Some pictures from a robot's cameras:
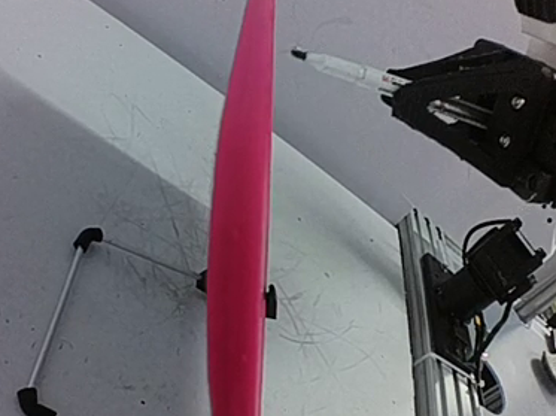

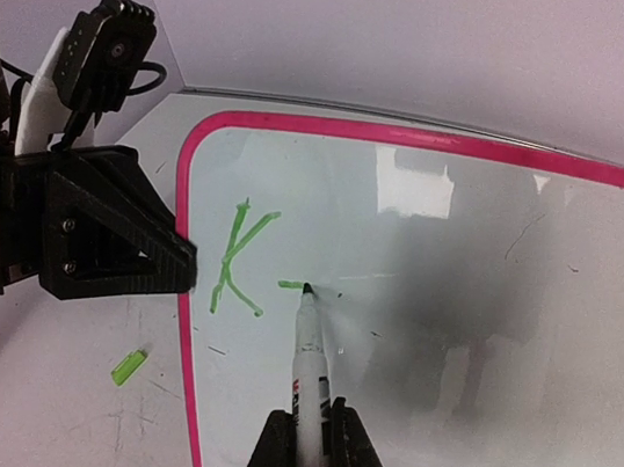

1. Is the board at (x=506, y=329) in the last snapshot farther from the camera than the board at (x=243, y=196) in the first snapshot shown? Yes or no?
Yes
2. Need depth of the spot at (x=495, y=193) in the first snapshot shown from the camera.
Approx. 0.757 meters
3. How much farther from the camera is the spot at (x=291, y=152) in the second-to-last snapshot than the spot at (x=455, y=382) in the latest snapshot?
0.574 meters
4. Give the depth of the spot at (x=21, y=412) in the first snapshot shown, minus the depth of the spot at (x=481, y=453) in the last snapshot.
0.105 meters
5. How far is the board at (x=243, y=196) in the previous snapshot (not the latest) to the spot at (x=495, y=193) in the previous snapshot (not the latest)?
Approx. 0.779 meters
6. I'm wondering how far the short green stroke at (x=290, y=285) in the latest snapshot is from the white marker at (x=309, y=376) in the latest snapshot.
Approx. 0.045 meters
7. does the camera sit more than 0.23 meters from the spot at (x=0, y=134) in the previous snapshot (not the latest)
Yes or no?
Yes
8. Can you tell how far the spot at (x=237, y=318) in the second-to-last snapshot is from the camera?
Approx. 0.064 meters
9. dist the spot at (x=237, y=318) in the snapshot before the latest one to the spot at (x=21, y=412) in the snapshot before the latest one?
Approx. 0.242 meters
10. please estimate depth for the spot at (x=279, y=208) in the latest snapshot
Approx. 0.138 meters
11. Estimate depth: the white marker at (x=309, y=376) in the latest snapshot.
Approx. 0.104 meters
